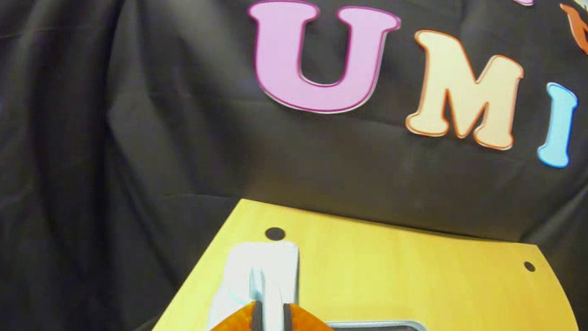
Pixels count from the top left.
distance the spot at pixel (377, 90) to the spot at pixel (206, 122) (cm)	44.8
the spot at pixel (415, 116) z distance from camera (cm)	58.6
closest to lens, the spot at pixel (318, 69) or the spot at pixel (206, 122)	spot at pixel (318, 69)
